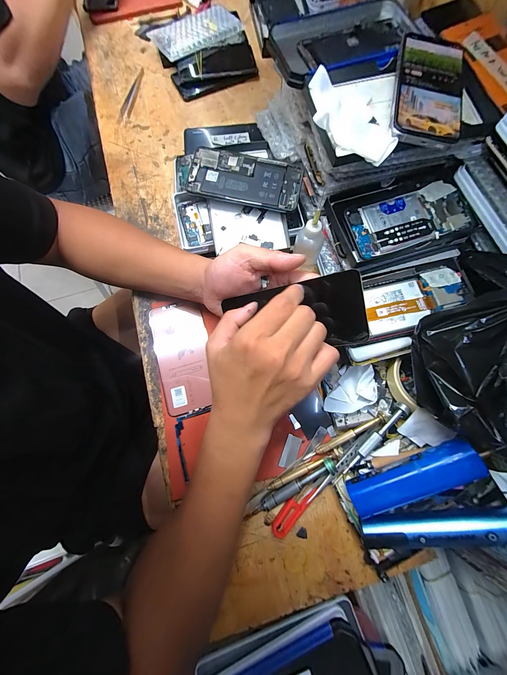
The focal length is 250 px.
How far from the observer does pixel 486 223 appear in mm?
308

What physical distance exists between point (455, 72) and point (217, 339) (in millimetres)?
386

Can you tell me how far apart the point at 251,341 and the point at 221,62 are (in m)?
0.602

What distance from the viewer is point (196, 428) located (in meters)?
0.310

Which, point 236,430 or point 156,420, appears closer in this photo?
point 236,430

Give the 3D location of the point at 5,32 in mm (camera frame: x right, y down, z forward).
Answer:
(-377, -464, 374)

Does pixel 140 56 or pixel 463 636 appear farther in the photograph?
pixel 140 56

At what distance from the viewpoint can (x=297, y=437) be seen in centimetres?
30.6

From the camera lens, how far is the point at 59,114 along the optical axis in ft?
1.803

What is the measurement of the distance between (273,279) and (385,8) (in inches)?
15.11

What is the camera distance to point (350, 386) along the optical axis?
1.039 feet

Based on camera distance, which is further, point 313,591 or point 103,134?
point 103,134

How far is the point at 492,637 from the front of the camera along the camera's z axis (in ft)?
1.052

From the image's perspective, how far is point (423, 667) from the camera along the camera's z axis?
31.4cm

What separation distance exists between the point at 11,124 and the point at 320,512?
2.919 feet

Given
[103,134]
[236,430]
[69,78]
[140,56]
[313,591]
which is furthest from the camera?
[69,78]

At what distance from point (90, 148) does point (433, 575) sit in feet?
3.418

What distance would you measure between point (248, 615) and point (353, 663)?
109 mm

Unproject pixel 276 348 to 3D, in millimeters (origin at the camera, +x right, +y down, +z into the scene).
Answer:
(19, 9, 200)

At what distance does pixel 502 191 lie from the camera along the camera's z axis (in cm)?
29.8

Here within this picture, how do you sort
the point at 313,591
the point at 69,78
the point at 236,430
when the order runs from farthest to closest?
the point at 69,78 → the point at 313,591 → the point at 236,430

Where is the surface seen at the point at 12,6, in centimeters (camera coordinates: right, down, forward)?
(-37.0, -50.9, 37.7)

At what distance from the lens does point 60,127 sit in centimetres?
55.7
